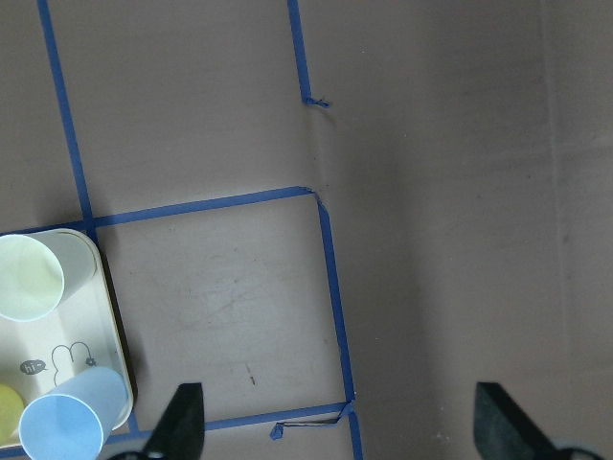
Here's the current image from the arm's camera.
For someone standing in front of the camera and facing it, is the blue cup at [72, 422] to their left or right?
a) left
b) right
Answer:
b) right
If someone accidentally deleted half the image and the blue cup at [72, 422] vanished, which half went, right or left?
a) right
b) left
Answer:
b) left
